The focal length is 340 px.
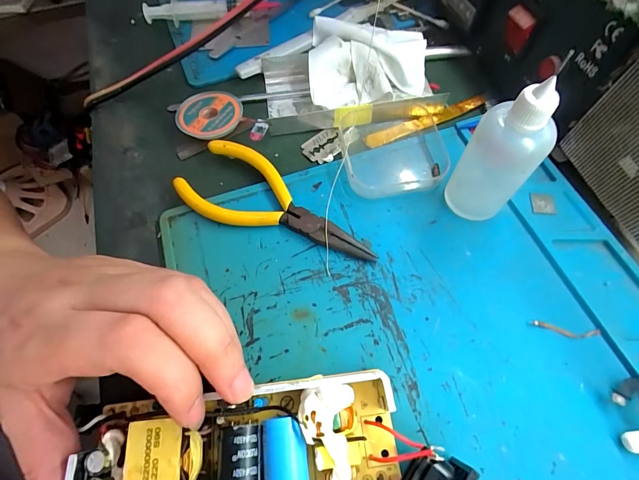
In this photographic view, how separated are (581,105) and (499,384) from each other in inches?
6.34

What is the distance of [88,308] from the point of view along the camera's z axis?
12.7 cm

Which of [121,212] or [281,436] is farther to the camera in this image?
[121,212]

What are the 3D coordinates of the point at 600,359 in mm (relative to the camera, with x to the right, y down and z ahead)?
(139, 59, 169)

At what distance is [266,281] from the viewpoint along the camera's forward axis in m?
0.192

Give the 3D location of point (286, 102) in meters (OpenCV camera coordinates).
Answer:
(-0.025, -0.104, 0.257)

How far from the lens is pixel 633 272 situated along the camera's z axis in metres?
0.185

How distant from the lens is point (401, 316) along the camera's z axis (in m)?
0.182

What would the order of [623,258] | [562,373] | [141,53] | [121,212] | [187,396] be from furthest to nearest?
[141,53], [121,212], [623,258], [562,373], [187,396]

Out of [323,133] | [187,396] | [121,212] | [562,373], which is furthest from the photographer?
[323,133]

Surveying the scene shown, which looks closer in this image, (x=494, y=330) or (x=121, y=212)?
(x=494, y=330)

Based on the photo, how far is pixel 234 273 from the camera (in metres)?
0.195

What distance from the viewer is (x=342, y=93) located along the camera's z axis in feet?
0.830

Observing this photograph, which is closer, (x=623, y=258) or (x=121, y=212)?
(x=623, y=258)

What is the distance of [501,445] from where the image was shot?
6.12 inches

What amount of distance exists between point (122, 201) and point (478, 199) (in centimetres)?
22.0

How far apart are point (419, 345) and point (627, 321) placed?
109 millimetres

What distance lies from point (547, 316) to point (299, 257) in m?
0.137

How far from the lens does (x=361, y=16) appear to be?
0.901ft

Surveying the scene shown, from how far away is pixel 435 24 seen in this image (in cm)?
28.0

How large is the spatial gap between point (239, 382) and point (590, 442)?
0.525 feet

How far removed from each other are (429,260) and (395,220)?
0.032 m

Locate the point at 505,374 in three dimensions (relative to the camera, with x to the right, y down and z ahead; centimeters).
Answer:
(9.2, 6.6, 16.9)
